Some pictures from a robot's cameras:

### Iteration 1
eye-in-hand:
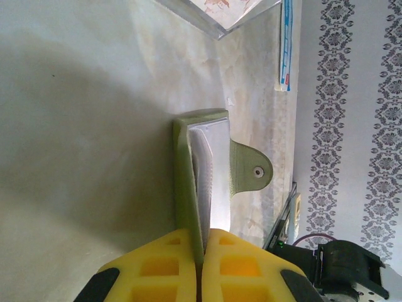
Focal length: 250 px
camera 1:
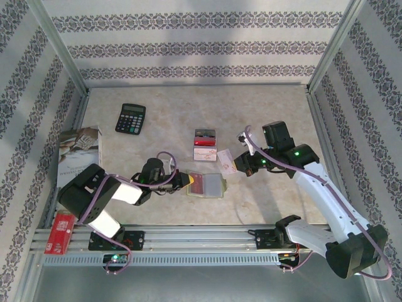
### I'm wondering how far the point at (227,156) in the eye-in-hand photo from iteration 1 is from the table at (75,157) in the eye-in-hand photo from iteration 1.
124 millimetres


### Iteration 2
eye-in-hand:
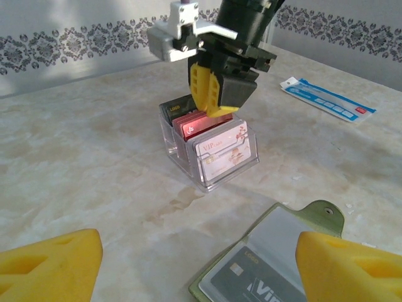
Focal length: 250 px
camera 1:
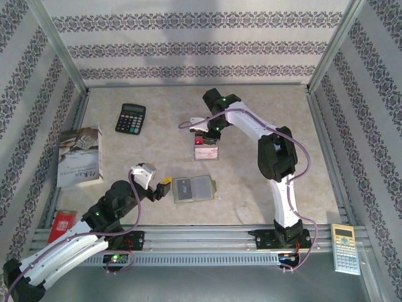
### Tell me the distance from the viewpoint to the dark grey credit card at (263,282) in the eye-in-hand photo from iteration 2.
224 millimetres

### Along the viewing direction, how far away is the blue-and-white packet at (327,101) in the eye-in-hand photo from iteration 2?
513 millimetres

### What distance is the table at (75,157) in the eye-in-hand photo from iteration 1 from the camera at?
87 millimetres

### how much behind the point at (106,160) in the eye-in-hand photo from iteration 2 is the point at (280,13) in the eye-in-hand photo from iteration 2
454 millimetres

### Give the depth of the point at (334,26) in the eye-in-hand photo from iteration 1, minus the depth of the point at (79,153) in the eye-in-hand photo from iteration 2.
210 millimetres

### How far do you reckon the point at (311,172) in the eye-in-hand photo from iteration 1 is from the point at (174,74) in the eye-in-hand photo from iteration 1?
636 millimetres

